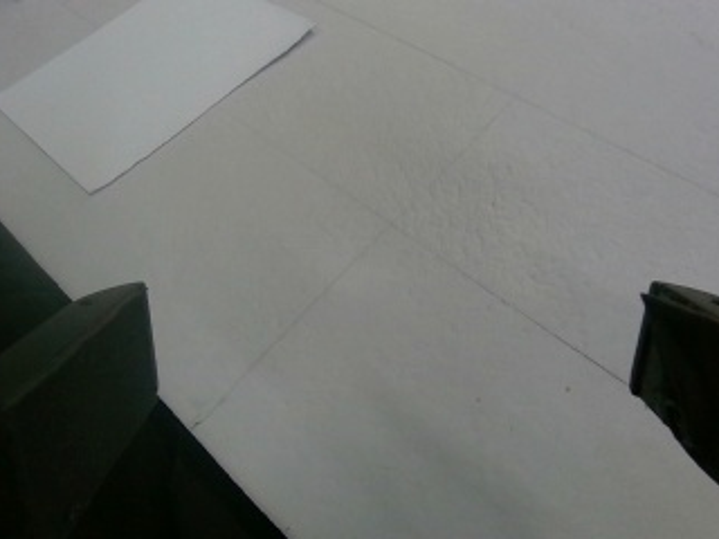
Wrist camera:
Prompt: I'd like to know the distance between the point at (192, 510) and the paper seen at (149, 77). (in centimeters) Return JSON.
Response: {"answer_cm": 21.2}

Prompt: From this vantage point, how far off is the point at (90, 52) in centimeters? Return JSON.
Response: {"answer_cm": 26.7}

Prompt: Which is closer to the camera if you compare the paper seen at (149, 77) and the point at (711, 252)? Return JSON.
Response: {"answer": "point at (711, 252)"}

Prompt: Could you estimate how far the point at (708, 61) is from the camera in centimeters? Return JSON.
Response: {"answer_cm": 23.4}

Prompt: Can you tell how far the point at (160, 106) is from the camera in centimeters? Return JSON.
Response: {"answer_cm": 24.2}

